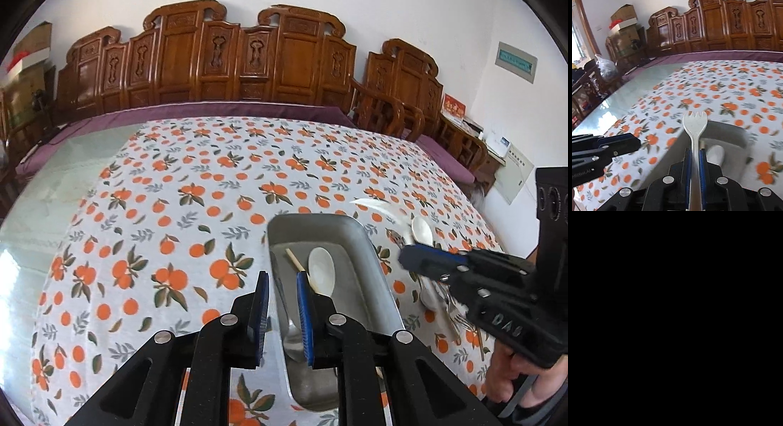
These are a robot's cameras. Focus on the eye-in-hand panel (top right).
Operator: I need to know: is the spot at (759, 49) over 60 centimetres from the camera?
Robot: Yes
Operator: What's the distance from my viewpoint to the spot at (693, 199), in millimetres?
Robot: About 83 millimetres
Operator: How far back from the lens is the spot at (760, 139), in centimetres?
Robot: About 23.6 centimetres
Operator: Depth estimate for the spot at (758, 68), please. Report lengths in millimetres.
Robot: About 481 millimetres
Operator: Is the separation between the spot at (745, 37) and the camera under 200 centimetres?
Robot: Yes
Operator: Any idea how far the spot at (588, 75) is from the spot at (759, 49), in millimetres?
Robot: About 1520 millimetres
